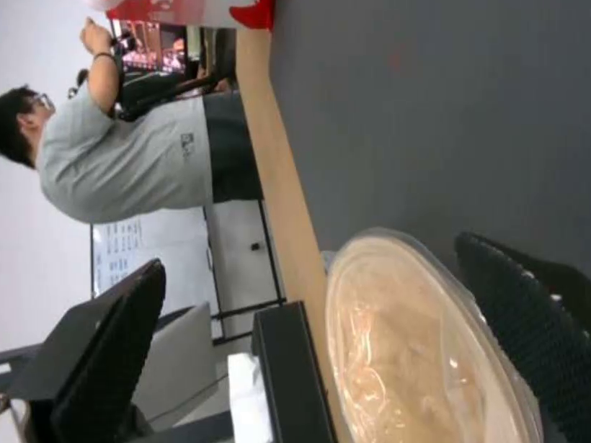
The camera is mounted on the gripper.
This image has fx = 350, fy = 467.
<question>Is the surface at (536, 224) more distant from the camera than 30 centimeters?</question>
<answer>no</answer>
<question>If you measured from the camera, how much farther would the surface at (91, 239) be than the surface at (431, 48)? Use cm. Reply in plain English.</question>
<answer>The depth gap between the surface at (431, 48) and the farther surface at (91, 239) is 274.5 centimeters.</answer>
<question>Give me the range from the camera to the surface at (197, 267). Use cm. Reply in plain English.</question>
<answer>The range from the camera to the surface at (197, 267) is 320.7 centimeters.</answer>
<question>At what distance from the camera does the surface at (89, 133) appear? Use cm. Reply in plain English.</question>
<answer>From where the picture was taken, the surface at (89, 133) is about 120.5 centimeters away.</answer>
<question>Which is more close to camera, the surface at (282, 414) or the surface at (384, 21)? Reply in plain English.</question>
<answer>The surface at (282, 414) and the surface at (384, 21) differ in depth, and the closer of them is the surface at (384, 21).</answer>
